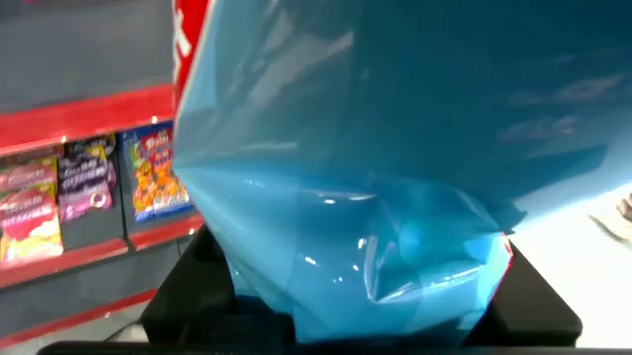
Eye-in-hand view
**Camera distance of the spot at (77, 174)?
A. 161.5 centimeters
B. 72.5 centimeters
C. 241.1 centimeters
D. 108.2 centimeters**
B. 72.5 centimeters

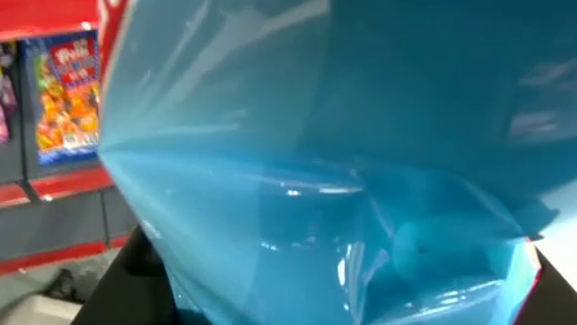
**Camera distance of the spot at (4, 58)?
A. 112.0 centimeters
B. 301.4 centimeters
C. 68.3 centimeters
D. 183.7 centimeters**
C. 68.3 centimeters

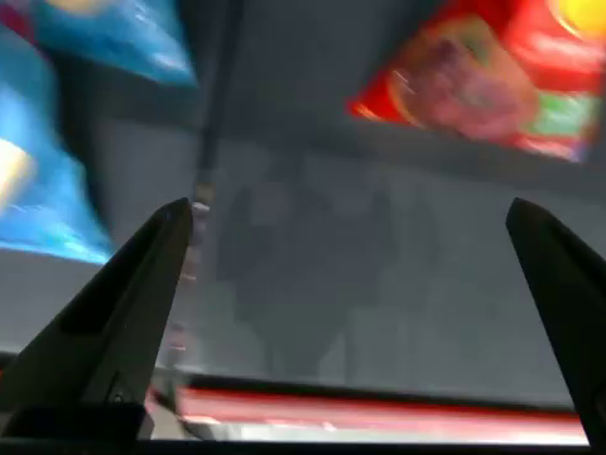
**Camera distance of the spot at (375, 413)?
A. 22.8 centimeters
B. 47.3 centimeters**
A. 22.8 centimeters

